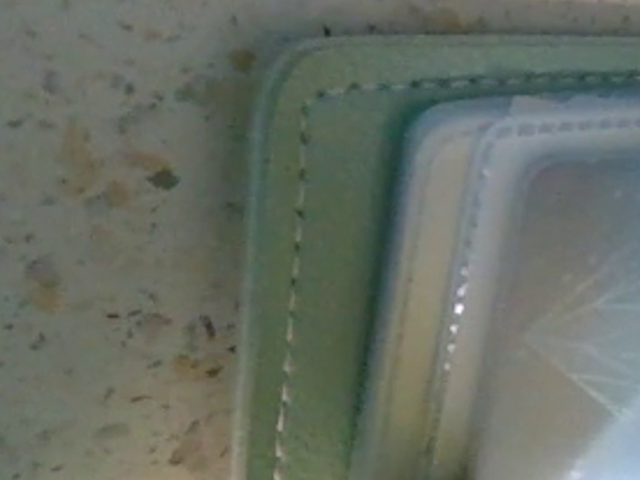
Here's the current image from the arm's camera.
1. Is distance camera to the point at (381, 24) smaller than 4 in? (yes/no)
yes
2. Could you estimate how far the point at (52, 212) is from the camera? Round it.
3 in
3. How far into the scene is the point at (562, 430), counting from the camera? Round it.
4 in
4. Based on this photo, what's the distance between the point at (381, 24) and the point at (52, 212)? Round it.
1 in
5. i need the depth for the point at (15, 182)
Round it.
3 in
